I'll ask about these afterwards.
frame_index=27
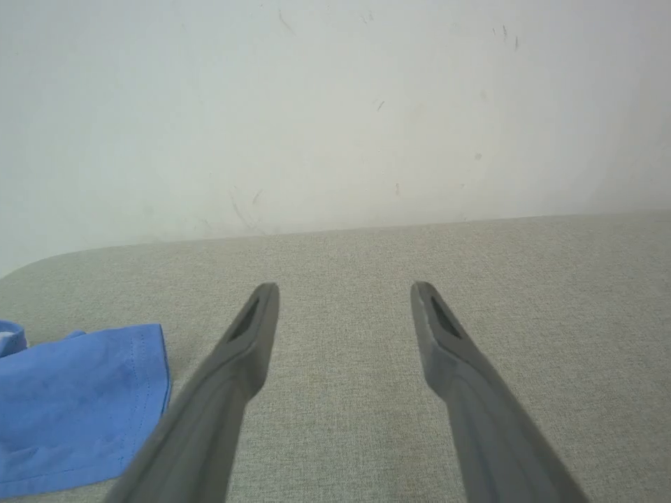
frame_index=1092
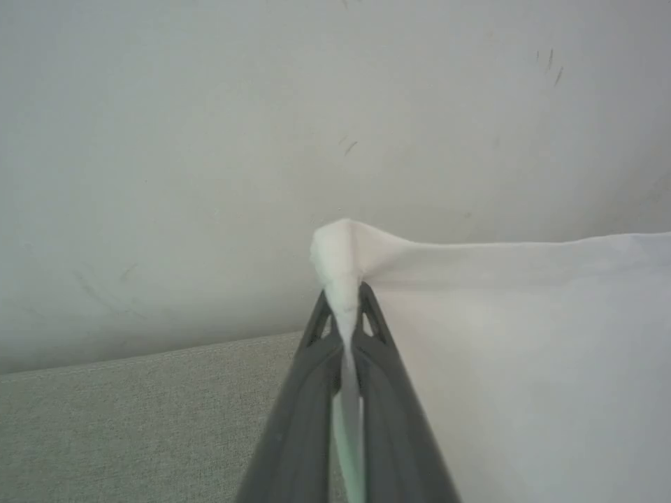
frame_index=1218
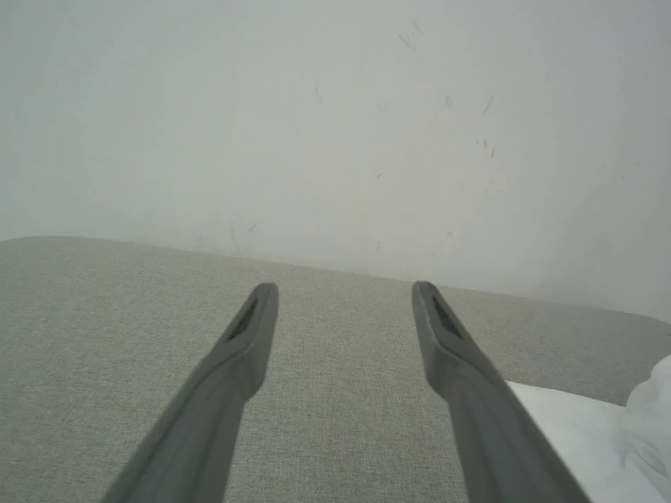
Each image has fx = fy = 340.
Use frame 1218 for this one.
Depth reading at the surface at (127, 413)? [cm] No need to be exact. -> roughly 24 cm
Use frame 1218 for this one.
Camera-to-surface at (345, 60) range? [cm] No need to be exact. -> roughly 50 cm
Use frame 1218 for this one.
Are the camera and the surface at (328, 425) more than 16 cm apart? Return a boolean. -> true
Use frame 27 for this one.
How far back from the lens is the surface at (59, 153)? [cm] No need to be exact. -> roughly 52 cm
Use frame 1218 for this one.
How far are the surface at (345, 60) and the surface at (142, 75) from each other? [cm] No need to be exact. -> roughly 30 cm
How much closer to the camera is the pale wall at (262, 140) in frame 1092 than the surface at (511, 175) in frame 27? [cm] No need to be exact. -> 27 cm
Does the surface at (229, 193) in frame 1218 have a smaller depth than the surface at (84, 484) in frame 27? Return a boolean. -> false
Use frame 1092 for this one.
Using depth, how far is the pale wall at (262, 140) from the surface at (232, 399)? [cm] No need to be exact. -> roughly 20 cm
